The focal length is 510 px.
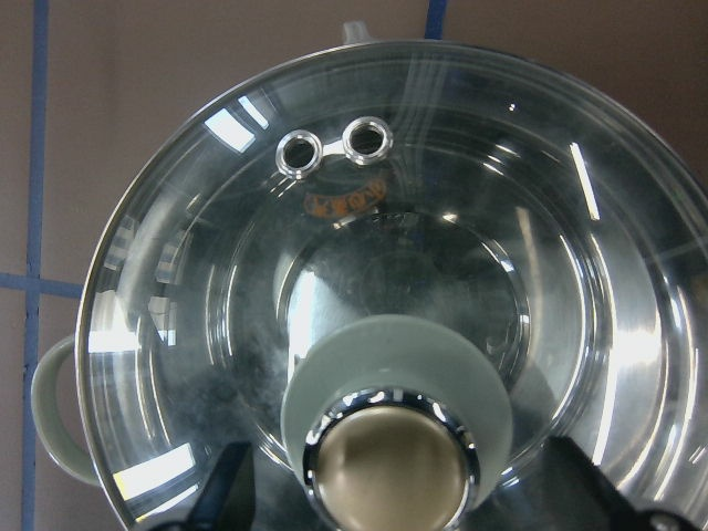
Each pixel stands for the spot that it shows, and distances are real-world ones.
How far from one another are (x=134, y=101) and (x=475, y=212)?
0.221 metres

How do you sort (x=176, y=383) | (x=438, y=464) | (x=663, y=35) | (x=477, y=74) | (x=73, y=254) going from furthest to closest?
1. (x=73, y=254)
2. (x=663, y=35)
3. (x=176, y=383)
4. (x=477, y=74)
5. (x=438, y=464)

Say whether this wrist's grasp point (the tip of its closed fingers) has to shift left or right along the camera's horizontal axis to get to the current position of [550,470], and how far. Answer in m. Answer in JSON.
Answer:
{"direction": "right", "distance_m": 0.042}

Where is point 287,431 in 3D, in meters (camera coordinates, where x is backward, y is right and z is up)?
(-0.141, -0.020, -0.047)

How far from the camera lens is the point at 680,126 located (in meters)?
0.286

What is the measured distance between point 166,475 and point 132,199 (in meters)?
0.111

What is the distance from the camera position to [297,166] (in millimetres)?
213

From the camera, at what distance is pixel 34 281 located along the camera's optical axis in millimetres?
342

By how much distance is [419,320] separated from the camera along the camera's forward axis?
15.2cm

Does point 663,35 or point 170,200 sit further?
point 663,35

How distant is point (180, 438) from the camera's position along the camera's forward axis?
8.42 inches

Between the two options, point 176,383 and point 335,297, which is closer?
point 176,383

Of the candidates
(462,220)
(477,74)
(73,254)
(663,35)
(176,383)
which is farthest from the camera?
(73,254)

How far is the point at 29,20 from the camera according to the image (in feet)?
1.040

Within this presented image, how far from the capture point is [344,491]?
124mm

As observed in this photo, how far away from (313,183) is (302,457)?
0.428 ft

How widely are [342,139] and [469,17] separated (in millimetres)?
142

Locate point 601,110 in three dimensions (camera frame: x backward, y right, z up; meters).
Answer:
(-0.168, 0.079, 0.050)

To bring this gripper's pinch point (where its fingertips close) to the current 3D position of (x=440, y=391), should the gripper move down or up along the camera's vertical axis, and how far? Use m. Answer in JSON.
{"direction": "up", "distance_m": 0.027}

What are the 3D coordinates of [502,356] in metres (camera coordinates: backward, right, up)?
(-0.269, 0.075, -0.050)

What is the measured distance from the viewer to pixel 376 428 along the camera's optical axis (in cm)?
12.3

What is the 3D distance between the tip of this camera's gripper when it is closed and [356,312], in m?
0.116

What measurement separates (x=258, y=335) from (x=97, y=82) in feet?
0.641

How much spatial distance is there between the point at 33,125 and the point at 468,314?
29.6cm

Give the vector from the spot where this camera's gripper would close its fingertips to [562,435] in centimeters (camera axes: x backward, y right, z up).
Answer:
(-7.1, 8.0, -1.8)

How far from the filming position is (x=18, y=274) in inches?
13.49

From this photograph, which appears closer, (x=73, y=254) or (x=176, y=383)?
(x=176, y=383)
